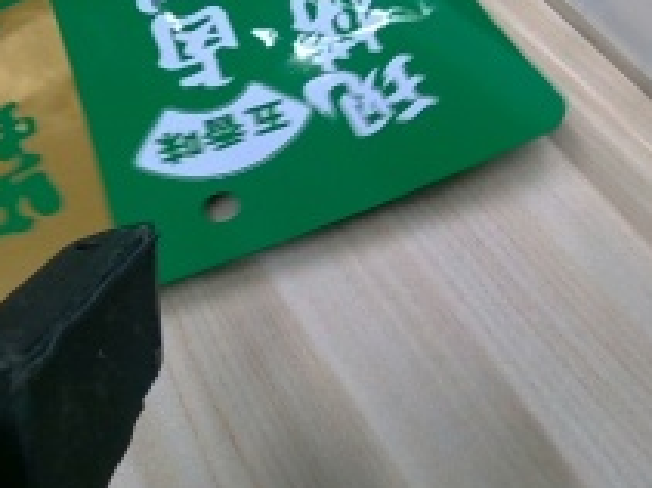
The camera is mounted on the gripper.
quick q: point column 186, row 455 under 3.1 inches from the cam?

no

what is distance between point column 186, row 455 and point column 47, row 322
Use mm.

68 millimetres

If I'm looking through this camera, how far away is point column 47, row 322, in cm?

6.9 centimetres

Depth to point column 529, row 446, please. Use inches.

5.0 inches

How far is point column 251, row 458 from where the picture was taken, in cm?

12.8 centimetres

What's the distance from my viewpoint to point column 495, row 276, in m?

0.144 metres

